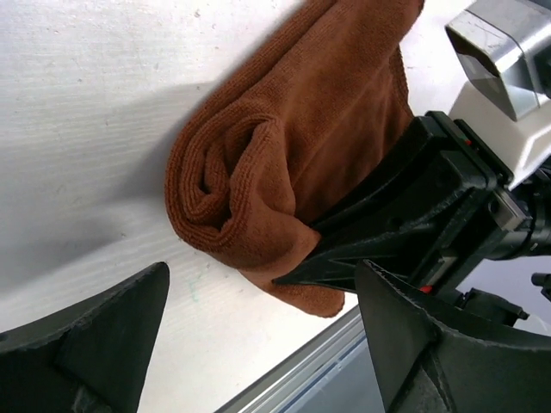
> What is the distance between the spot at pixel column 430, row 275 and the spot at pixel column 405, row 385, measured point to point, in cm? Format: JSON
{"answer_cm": 10.5}
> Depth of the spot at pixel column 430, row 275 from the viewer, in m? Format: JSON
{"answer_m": 0.185}
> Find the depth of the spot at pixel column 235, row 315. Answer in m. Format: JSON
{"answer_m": 0.250}
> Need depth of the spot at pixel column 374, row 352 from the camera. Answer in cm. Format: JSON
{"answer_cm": 12.1}
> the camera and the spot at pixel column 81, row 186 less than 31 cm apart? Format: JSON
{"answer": true}
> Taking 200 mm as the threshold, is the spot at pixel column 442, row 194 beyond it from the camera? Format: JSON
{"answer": false}
